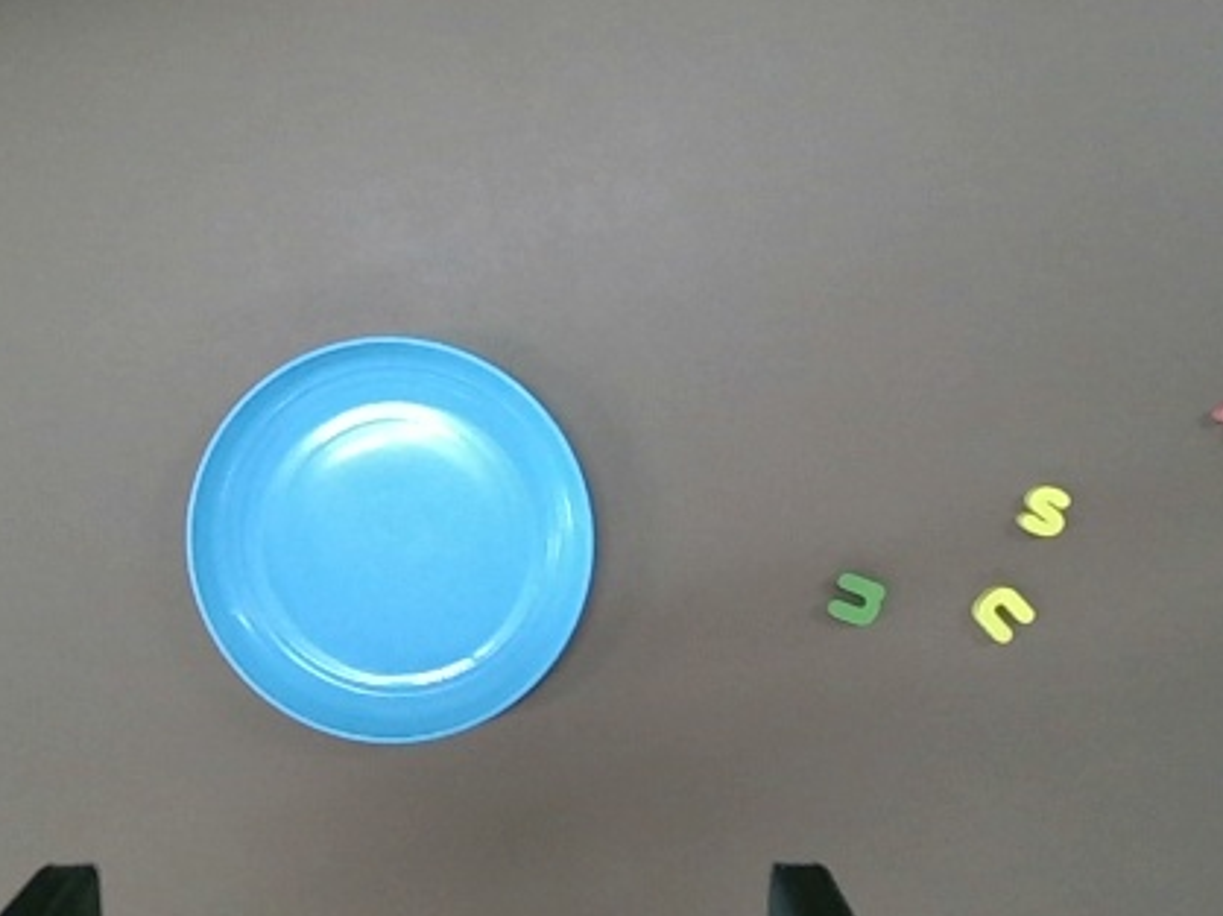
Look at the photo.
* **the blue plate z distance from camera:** 57 cm
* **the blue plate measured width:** 20 cm
